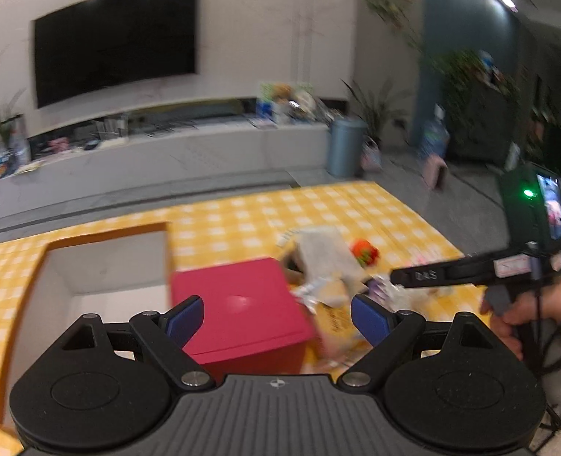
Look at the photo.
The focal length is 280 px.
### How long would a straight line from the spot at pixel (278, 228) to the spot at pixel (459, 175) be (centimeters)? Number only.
234.6

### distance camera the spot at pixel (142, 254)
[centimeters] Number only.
37.1

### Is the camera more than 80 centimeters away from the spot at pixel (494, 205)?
Yes

